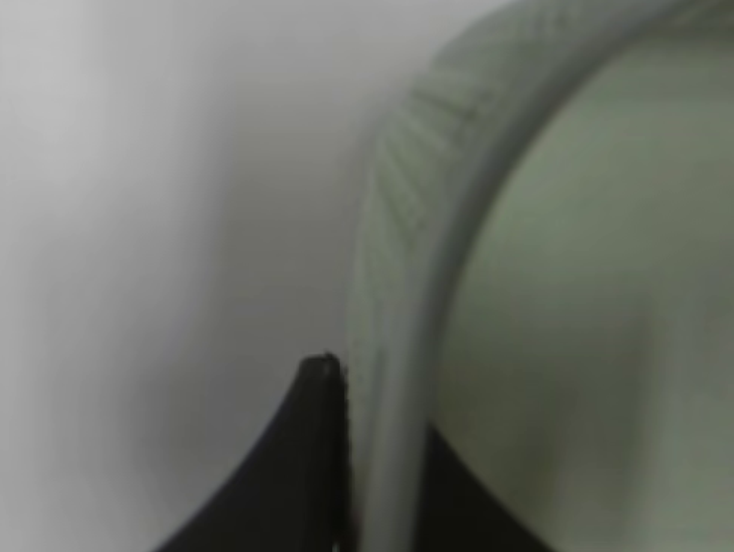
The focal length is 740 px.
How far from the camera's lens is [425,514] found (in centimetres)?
7.8

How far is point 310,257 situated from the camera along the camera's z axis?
226 mm

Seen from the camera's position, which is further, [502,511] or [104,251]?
[104,251]

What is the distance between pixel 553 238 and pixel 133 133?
117mm

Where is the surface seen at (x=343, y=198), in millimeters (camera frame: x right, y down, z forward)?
(-7, -23, 224)

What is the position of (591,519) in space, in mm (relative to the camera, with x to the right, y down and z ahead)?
(63, 68, 221)

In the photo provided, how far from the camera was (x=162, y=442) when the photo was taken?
0.754 ft

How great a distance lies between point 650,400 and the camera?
0.704ft

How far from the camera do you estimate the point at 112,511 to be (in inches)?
9.17

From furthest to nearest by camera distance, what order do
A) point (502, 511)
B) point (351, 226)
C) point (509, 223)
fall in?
point (351, 226), point (509, 223), point (502, 511)

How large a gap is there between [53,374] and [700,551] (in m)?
0.195

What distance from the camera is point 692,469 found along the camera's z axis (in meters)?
0.223

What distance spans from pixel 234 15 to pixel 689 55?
120mm

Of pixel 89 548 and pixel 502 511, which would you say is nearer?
pixel 502 511

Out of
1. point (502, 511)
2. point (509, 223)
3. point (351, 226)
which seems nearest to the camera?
point (502, 511)

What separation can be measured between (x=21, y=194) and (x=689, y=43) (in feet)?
0.593

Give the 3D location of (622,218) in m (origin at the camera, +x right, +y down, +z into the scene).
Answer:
(0.068, -0.015, 0.200)

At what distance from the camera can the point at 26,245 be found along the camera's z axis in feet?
0.656

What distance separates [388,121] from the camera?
8.66 inches

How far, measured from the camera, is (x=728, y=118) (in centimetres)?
19.9

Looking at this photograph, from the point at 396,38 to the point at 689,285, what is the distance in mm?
106

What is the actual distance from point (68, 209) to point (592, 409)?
0.505 feet
